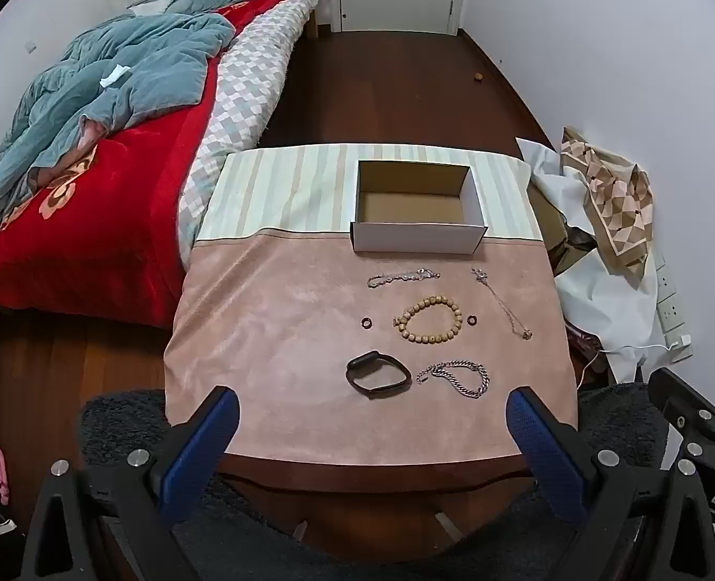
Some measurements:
What is the distance between the camera and the spot at pixel <165, 248>? (Unit: m) About 0.485 m
Verify: the spot at pixel <415, 252> has smaller depth from the camera than the spot at pixel <541, 92>. Yes
Tell me the distance from the viewpoint to the spot at pixel <619, 240>. (Unit: m) About 0.673 m
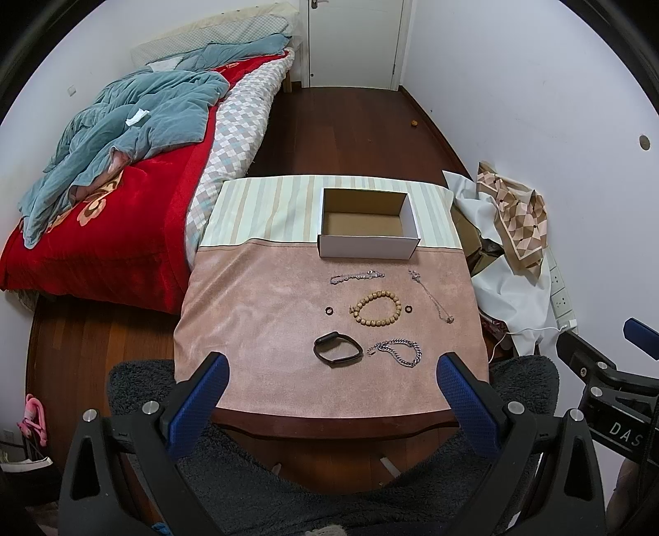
What is the distance between the camera and the spot at pixel <194, 260>? (Unit: m) About 0.481 m
Verify: the spot at pixel <478, 449> has smaller depth from the camera than the spot at pixel <320, 439>. Yes
Tell me the distance from the viewpoint to the spot at pixel <447, 145>. (Unit: m) About 1.393 m
